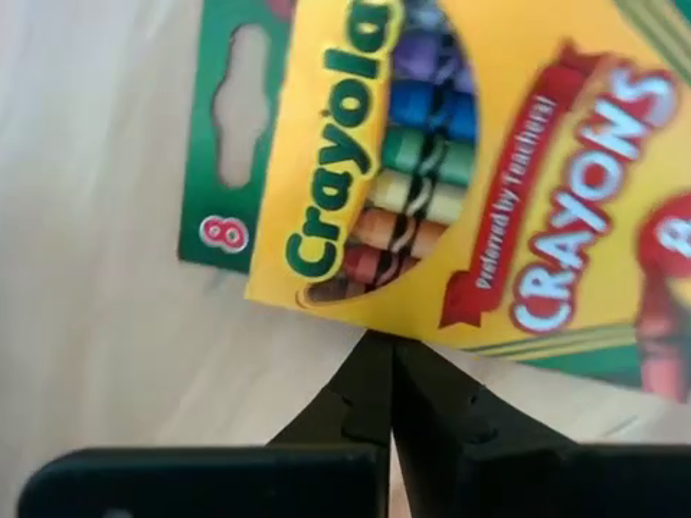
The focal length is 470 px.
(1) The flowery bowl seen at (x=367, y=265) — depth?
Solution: I don't see a flowery bowl.
(2) Roughly how far is pixel (x=423, y=101) from pixel (x=101, y=302) in the actual scene?
Solution: ~3.3 inches
(3) How far away from the viewer does pixel (x=601, y=314) sit?
Solution: Estimated at 3.7 inches.
(4) What's the depth to the yellow crayon pack seen at (x=513, y=202)?
Solution: Its depth is about 3.5 inches.
